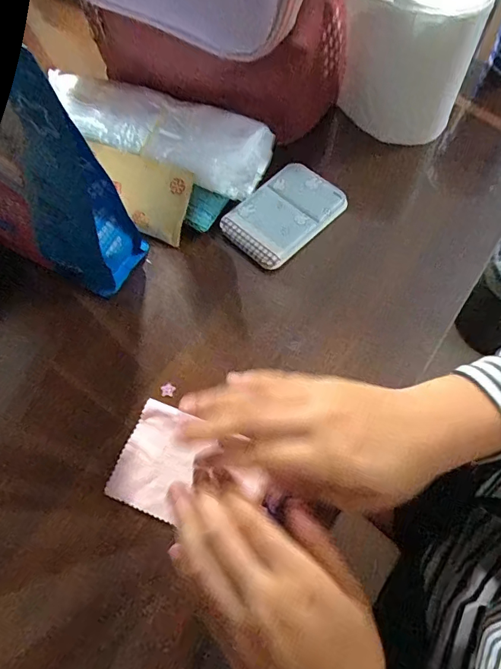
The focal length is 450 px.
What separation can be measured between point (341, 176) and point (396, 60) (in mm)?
134

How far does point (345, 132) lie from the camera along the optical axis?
0.459 metres

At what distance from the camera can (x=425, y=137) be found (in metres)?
0.457

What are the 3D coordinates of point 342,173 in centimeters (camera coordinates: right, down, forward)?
(10.2, -17.9, 50.1)

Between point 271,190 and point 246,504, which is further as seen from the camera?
point 271,190

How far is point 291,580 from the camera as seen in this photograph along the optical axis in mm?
237

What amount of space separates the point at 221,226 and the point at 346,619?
0.306 m

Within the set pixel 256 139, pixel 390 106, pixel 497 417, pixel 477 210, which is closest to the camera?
pixel 497 417

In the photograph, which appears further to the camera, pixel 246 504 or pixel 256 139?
pixel 256 139

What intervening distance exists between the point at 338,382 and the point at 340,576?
11.3 cm

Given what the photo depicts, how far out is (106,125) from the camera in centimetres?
39.1

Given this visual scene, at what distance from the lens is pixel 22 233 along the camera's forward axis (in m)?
0.367

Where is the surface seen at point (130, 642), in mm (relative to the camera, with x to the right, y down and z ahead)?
(-136, 347, 506)

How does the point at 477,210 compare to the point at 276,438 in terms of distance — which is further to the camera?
the point at 477,210

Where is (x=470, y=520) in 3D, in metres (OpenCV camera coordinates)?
(0.194, 0.163, 0.395)

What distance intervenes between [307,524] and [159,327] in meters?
0.196

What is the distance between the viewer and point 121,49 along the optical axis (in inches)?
16.47

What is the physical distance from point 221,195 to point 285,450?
0.232 m

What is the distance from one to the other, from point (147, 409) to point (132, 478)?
1.97 inches

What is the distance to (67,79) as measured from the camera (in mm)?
418

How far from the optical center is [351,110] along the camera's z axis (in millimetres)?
464

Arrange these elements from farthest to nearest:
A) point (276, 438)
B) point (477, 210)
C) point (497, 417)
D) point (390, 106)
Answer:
1. point (477, 210)
2. point (390, 106)
3. point (497, 417)
4. point (276, 438)

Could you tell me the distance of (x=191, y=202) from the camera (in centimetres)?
39.3
